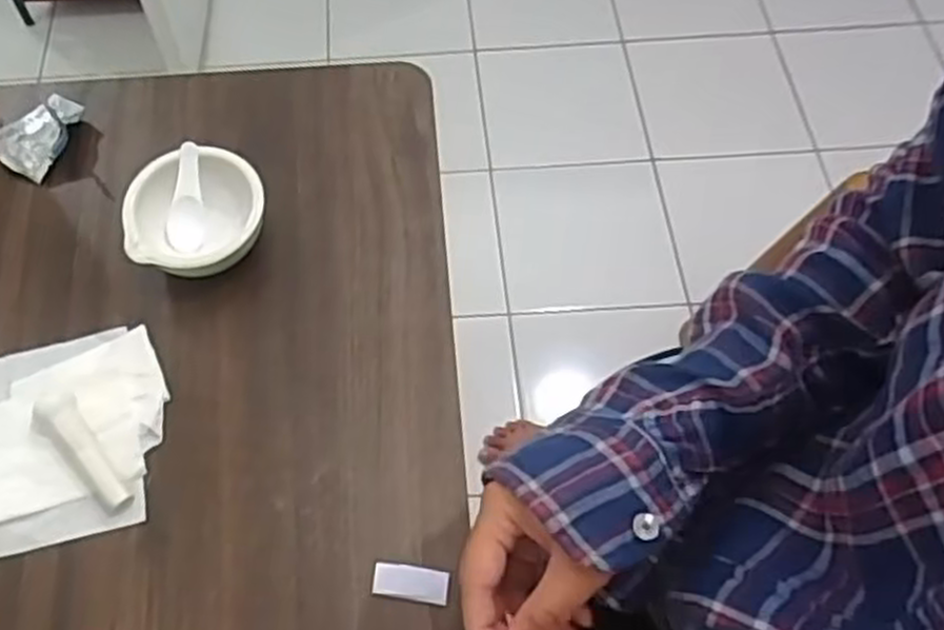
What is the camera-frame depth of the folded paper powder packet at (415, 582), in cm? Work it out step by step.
Edges: (372, 577), (449, 590)
Real size parallel to the image plane: about 4.7 cm
Apparent size = sqrt((449 - 372)^2 + (590 - 577)^2) = 78 px
Focal length: about 820 px
Distance = focal length * real size / apparent size = 820 * 4.7 / 78 = 49.4 cm
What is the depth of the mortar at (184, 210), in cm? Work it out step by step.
Edges: (121, 210), (264, 210)
Real size parallel to the image plane: about 10.5 cm
Apparent size = 264 - 121 = 143 px
Distance = focal length * real size / apparent size = 820 * 10.5 / 143 = 60.2 cm
